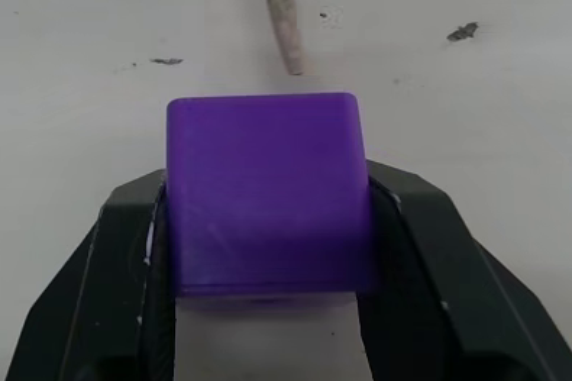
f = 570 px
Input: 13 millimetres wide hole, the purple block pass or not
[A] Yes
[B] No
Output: B
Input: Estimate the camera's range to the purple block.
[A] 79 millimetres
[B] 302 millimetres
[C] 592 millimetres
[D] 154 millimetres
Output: A
